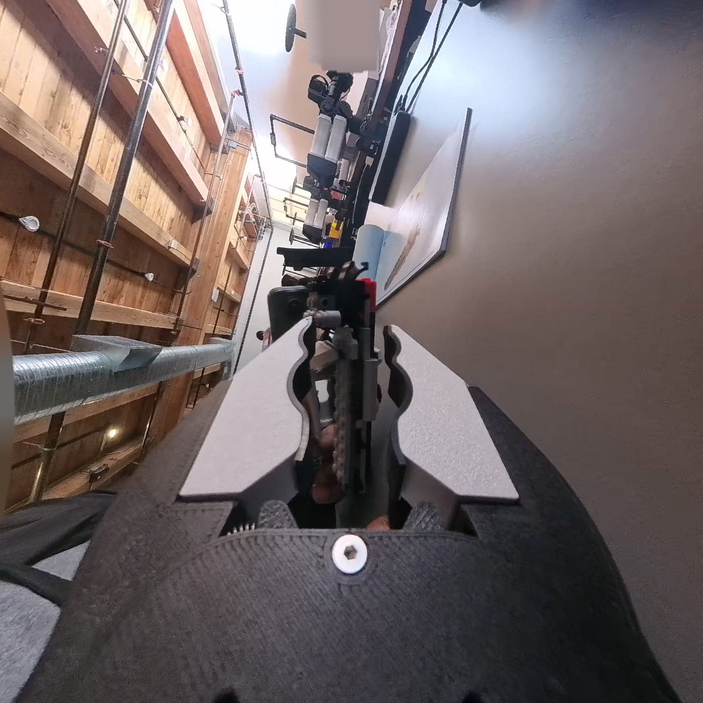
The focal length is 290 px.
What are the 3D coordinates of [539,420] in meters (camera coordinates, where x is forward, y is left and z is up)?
(0.105, -0.067, -0.025)

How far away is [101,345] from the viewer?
276.2 centimetres

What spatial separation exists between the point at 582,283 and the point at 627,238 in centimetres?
1.7

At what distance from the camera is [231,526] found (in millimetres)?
60

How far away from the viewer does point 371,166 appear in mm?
1344

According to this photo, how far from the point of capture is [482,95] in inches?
8.74

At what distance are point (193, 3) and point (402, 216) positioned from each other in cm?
556.7

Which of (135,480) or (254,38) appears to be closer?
(135,480)

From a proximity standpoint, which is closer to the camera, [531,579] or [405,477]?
[531,579]

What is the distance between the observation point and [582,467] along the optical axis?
87 mm

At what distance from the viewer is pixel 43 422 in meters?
2.938

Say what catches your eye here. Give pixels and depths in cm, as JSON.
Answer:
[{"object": "model", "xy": [353, 353], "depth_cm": 15.3}, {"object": "open instruction booklet", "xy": [426, 228], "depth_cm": 26.2}]

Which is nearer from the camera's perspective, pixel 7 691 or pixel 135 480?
pixel 135 480

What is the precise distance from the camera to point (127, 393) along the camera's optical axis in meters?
4.336

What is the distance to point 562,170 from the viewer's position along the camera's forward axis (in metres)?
0.124

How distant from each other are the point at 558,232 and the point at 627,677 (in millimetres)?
128

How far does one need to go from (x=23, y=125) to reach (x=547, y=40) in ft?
11.298

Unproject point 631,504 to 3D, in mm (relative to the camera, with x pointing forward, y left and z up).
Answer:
(74, -70, -38)
